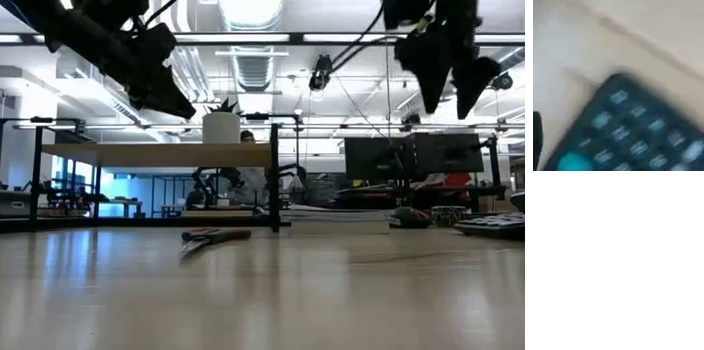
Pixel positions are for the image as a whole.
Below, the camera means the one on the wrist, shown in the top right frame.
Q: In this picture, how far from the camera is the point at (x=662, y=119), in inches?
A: 10.8 inches
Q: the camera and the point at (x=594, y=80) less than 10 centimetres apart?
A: No
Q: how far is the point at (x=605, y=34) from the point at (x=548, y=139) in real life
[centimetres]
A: 9.6 centimetres
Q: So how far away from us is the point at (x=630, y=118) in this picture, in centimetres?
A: 27.8 centimetres
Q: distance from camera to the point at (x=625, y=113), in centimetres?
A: 27.8 centimetres
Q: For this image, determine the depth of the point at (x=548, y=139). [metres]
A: 0.304 metres
